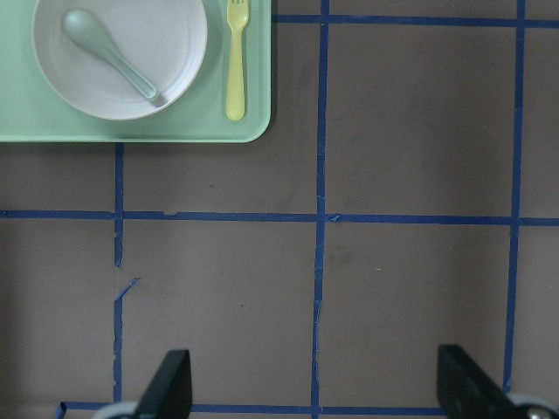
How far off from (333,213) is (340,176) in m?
0.045

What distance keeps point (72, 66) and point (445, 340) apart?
0.559 metres

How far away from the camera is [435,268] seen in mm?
500

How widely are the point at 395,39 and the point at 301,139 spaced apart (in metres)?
0.162

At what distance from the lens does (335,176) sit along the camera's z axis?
491mm

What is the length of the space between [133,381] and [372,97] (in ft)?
1.497

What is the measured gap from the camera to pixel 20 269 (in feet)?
1.616

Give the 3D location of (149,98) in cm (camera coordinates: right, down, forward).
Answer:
(-15.4, -13.3, 47.8)

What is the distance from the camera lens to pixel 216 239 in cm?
49.4

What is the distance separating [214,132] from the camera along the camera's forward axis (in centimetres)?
48.4

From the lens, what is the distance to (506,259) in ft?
1.640

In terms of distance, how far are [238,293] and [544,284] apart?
0.381 m

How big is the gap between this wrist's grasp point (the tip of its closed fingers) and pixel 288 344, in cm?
35.9

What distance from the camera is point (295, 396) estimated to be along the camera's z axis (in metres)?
0.507

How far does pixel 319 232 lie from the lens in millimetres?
495

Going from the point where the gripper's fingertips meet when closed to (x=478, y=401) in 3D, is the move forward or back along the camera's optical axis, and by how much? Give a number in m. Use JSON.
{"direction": "back", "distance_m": 0.045}

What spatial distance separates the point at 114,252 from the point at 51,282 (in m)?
0.086

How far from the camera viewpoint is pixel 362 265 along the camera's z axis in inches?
19.62

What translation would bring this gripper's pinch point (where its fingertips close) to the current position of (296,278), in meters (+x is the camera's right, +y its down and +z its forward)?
(0.007, 0.026, 0.338)

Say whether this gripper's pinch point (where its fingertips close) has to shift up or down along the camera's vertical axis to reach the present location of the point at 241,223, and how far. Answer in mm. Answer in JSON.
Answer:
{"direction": "up", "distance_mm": 42}

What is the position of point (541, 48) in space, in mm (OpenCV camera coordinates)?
(313, -195, 484)

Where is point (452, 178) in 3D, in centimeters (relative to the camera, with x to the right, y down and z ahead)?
(20.8, -4.0, 49.3)
